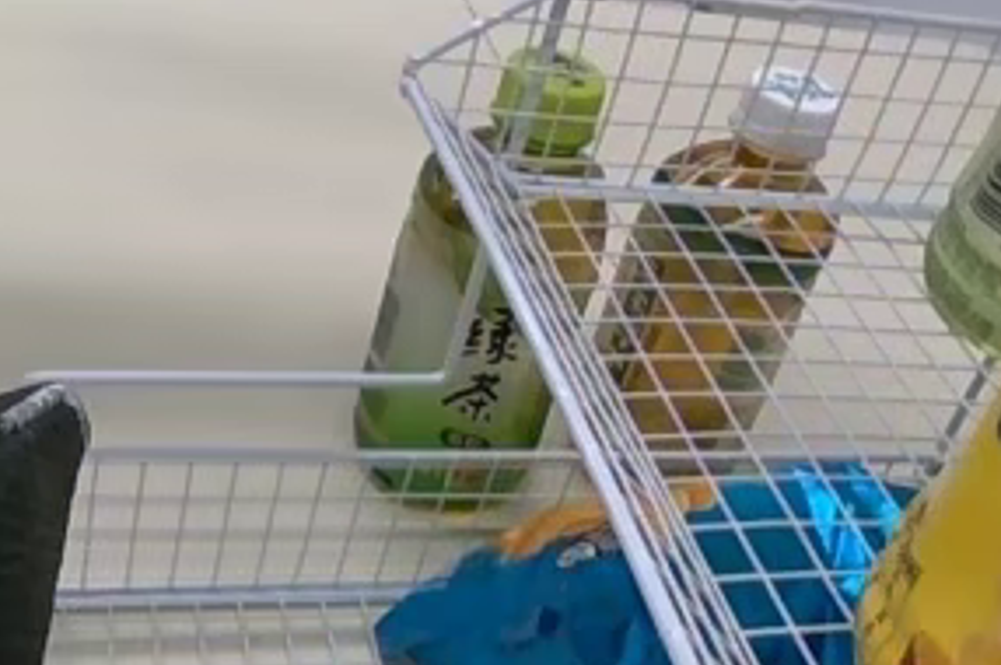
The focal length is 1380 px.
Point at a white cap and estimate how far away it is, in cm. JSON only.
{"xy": [789, 110], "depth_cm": 39.5}
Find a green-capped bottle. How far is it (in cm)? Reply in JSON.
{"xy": [488, 407], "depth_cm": 40.6}
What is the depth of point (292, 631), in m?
0.387
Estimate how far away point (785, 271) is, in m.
0.411
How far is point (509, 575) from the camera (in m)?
0.322
